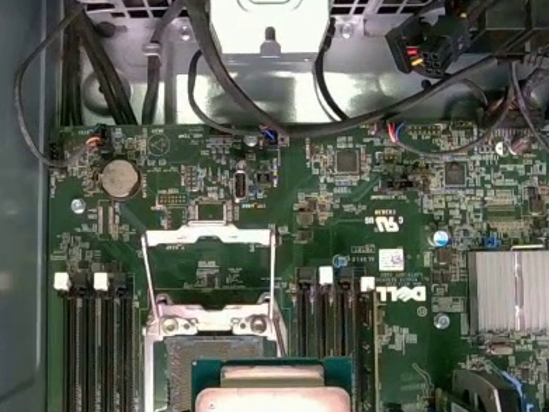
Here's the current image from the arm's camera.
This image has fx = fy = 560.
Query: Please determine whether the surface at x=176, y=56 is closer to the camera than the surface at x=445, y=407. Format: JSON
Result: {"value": false}
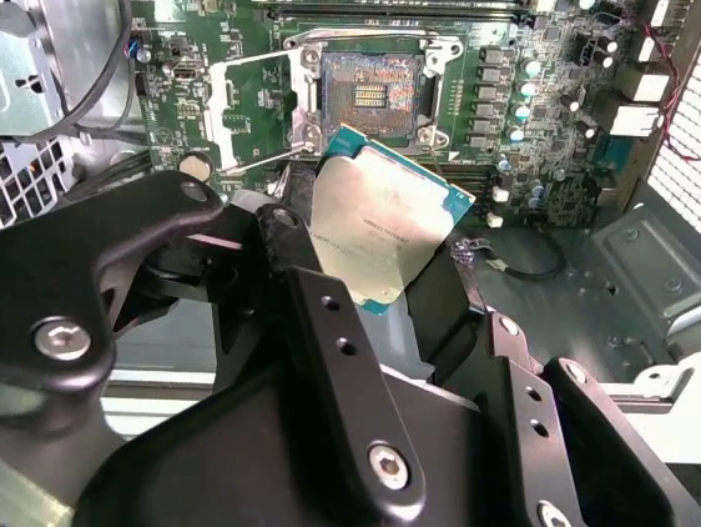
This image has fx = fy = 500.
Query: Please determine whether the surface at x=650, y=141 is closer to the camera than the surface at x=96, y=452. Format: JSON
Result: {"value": false}
